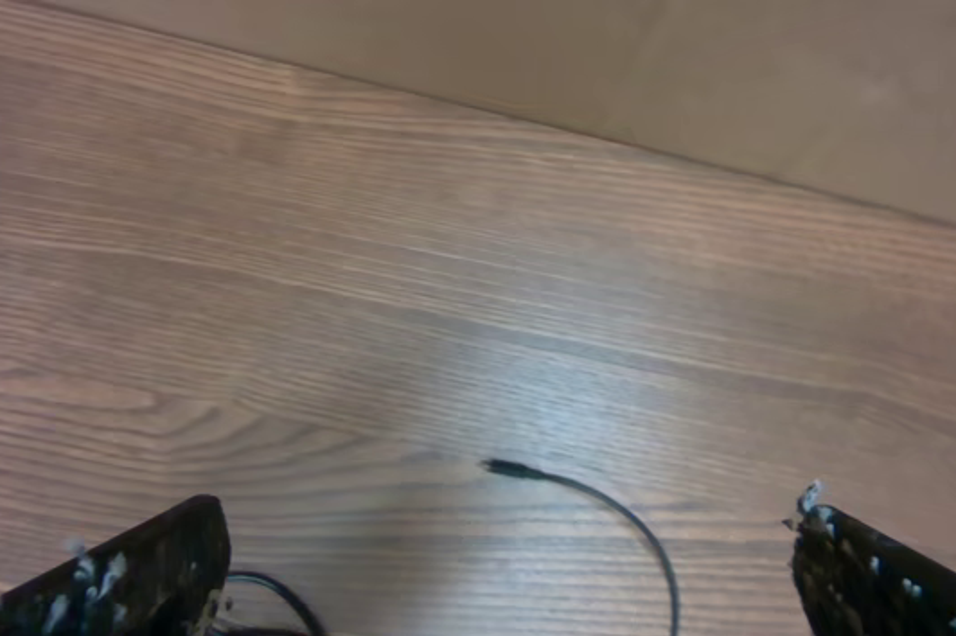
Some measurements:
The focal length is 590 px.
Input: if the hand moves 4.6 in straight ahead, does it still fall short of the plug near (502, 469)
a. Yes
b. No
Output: a
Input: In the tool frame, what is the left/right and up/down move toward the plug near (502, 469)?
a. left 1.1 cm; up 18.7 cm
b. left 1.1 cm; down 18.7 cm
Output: b
